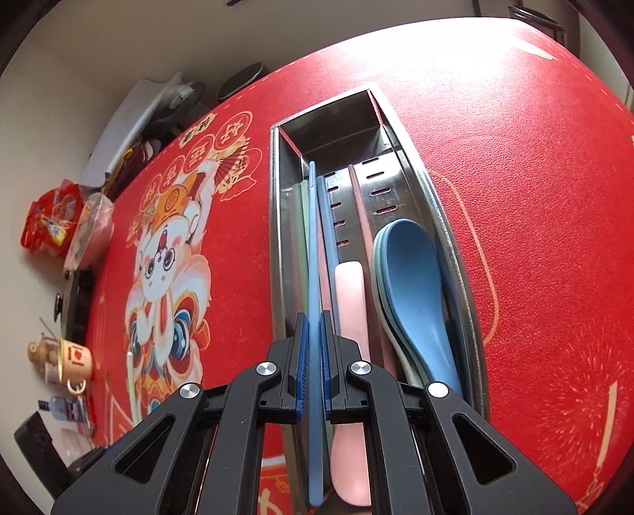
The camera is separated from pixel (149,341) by 0.239 meters.
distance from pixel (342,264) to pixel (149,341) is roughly 0.252 meters
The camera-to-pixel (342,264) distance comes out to 0.150 meters.
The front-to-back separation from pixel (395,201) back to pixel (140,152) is 0.475 meters.
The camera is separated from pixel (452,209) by 0.138 meters.
